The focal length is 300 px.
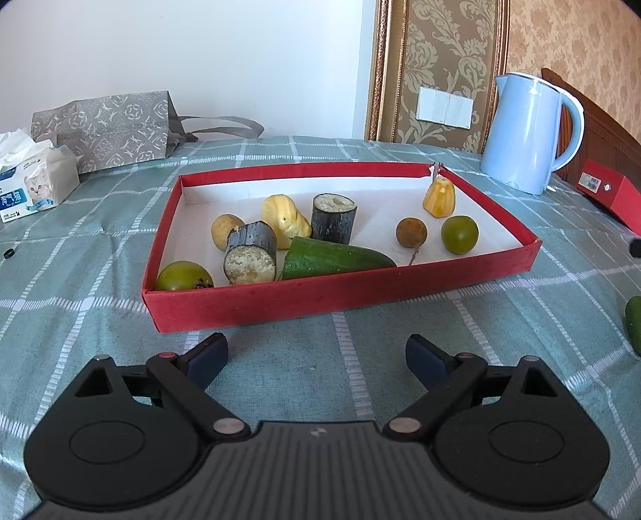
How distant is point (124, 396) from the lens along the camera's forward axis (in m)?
0.064

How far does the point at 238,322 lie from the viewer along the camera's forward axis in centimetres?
16.9

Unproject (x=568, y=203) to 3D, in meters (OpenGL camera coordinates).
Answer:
(0.548, 0.138, -0.473)

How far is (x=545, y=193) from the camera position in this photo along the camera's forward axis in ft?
1.614

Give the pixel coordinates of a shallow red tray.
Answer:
(320,300)

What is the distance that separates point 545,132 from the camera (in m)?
0.409

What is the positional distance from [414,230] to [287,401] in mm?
175

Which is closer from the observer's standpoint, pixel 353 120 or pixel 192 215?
pixel 192 215

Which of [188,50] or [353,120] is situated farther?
[353,120]

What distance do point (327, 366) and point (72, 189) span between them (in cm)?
46.5

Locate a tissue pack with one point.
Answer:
(31, 187)

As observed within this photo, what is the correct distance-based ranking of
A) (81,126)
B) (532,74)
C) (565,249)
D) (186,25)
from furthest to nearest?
(532,74), (186,25), (81,126), (565,249)

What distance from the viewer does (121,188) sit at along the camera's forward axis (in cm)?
34.3

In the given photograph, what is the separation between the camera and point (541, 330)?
0.180 m

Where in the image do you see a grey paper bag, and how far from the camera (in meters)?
(107,128), 0.371 meters

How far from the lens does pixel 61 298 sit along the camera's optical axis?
0.559ft

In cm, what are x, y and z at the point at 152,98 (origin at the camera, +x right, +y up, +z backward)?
(-26.2, 26.8, -36.9)

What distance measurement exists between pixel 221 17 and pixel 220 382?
0.792m

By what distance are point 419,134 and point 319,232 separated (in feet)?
2.036

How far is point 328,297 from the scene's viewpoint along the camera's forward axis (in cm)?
17.5
